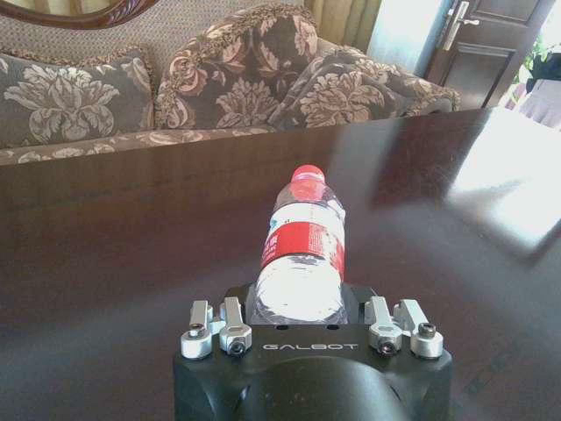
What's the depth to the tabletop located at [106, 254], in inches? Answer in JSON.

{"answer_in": 10.6}

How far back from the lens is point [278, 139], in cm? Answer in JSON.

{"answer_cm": 47.8}

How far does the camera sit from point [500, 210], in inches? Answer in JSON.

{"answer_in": 17.6}

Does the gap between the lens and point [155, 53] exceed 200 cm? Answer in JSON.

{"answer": false}

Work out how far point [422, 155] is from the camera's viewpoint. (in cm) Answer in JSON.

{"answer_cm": 53.3}

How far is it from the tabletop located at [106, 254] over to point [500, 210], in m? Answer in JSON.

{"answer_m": 0.460}

